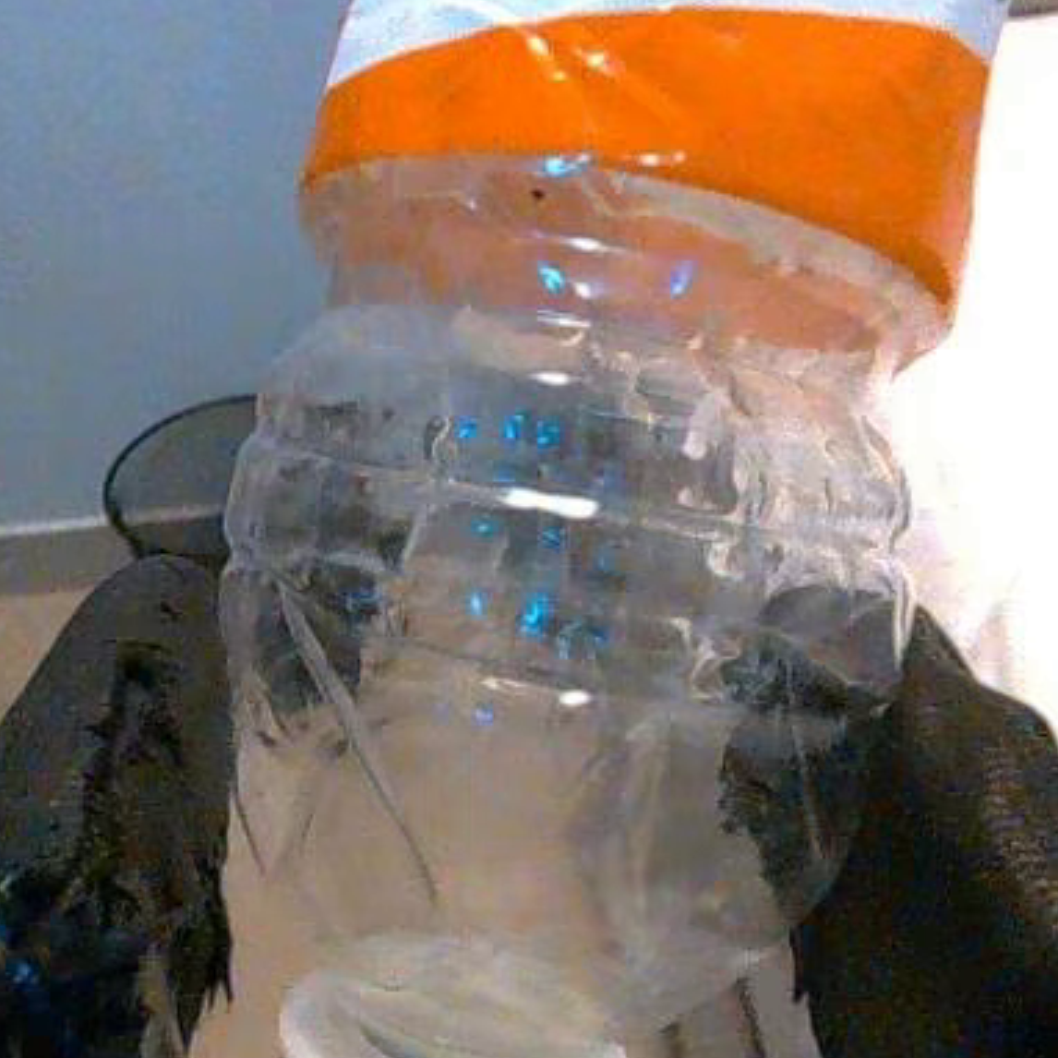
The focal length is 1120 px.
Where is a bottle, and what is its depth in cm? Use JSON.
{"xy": [566, 594], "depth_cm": 6.7}
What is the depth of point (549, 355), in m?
0.066
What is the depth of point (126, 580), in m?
0.089
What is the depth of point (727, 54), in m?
0.063
